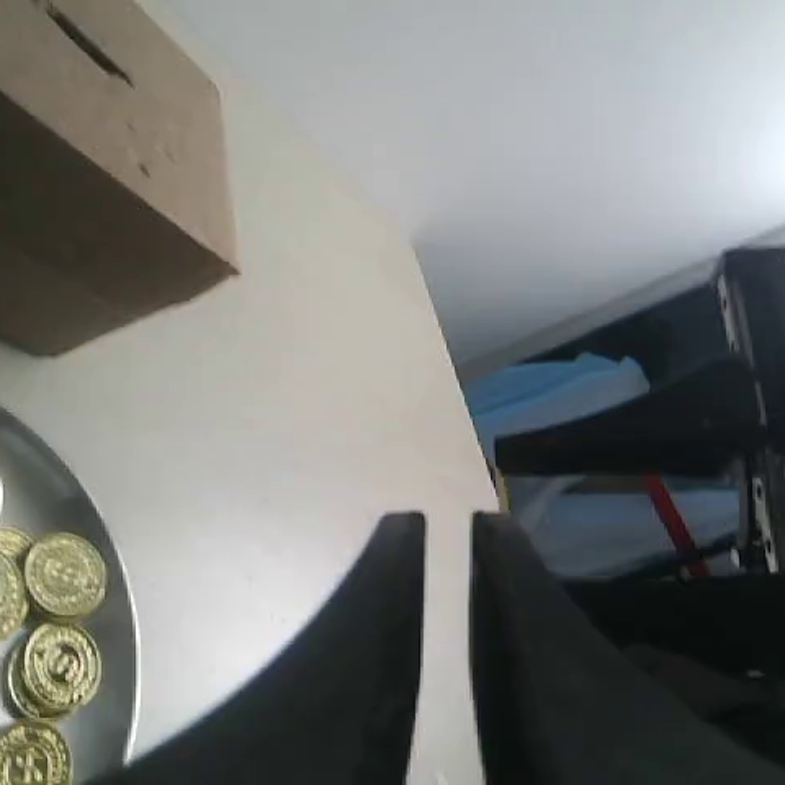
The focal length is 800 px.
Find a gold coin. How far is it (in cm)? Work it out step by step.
Location: (64, 565)
Edges: (65, 533), (65, 619)
Span in pixels = 619 - 533 = 86 px
True span: about 3.4 cm
Distance from the camera = focal length * true span / span in pixels = 800 * 3.4 / 86 = 31.6 cm
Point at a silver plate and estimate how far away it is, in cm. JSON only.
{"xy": [46, 499], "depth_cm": 33.7}
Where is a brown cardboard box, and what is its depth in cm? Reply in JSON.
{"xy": [79, 197], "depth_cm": 29.9}
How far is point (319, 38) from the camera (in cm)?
78.5
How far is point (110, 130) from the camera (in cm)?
30.9
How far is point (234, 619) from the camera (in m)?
0.429
